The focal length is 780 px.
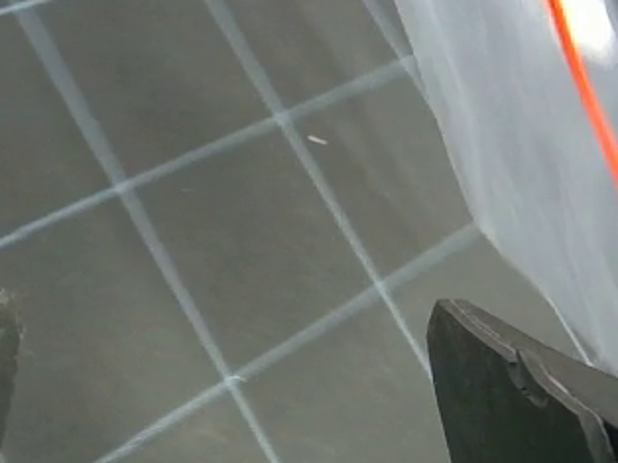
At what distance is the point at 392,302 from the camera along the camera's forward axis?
1.399 feet

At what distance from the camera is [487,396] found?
12.0cm

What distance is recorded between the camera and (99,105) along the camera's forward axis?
1.257 ft

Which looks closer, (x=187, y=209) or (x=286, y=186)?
(x=187, y=209)

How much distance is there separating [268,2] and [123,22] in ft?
0.30

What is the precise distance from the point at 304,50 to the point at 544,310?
0.21 meters

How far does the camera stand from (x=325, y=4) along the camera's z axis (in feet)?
1.55

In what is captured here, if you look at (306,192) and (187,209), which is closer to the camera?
(187,209)

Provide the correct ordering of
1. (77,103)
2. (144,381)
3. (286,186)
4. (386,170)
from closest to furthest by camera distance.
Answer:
(144,381)
(77,103)
(286,186)
(386,170)

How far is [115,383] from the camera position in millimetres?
344

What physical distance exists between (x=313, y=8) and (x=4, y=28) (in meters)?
0.18

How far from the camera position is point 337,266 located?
0.42 metres

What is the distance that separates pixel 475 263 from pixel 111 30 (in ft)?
0.80

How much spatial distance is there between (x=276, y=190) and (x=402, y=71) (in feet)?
0.42

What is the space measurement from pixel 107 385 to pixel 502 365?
26.2cm

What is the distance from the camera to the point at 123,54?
39.8 cm

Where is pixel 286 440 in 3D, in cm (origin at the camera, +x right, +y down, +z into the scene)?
(-1.1, 10.0, 37.3)

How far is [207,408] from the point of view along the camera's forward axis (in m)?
0.36

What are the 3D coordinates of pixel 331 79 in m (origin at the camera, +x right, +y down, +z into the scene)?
(0.013, -0.089, 0.457)

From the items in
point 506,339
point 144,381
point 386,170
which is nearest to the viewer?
point 506,339

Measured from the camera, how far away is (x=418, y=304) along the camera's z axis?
434mm

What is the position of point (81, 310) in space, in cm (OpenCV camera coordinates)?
(-10.4, 3.6, 34.7)

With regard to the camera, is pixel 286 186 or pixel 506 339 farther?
pixel 286 186
